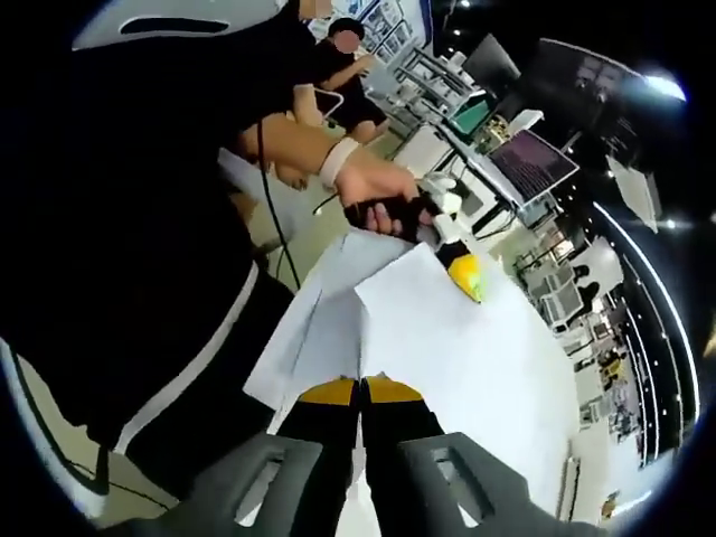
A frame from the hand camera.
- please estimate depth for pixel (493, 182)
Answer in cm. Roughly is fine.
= 51
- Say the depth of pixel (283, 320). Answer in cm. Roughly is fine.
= 17
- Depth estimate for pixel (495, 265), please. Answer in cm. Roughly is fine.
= 54
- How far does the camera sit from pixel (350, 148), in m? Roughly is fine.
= 0.26
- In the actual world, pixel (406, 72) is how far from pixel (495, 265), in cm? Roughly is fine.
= 499
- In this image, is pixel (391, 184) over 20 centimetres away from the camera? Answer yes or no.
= yes
